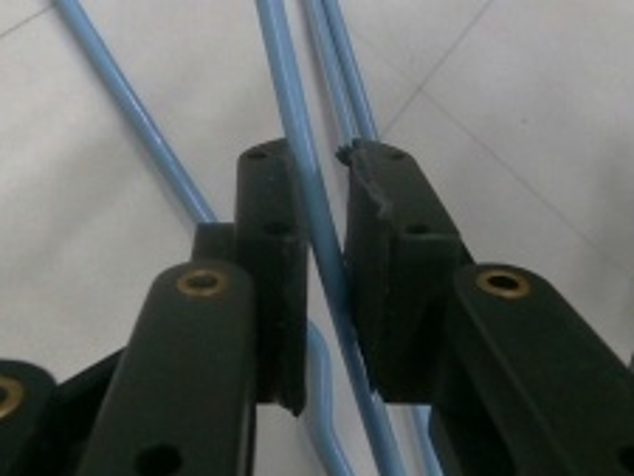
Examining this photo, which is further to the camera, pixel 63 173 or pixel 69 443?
pixel 63 173

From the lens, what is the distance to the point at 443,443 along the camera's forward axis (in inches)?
3.36

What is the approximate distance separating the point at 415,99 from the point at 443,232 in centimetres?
13.1

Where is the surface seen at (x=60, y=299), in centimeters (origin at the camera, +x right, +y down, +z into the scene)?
(-5.7, 1.4, 13.1)

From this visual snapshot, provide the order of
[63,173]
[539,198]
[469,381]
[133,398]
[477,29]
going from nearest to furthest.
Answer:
[133,398] < [469,381] < [63,173] < [539,198] < [477,29]

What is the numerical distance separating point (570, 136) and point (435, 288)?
0.175 metres

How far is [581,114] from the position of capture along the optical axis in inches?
9.73

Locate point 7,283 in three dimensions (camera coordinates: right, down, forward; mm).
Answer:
(-67, 10, 128)

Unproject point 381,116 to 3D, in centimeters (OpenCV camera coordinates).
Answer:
(2.0, -3.9, 19.9)

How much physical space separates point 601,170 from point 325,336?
0.143 meters

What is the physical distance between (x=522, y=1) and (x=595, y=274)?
123 millimetres

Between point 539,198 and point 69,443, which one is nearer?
point 69,443

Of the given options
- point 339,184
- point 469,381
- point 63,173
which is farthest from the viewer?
point 339,184

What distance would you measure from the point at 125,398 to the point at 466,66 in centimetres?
20.1

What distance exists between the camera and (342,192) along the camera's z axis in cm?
18.3

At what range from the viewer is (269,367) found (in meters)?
0.090

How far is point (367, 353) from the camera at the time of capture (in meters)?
0.098

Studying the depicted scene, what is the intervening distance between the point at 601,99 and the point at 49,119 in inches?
8.45

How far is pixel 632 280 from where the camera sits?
220 mm

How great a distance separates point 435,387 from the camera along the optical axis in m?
0.091

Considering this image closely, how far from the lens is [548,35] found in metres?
0.261

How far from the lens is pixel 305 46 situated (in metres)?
0.197

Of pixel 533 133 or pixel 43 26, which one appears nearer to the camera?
pixel 43 26
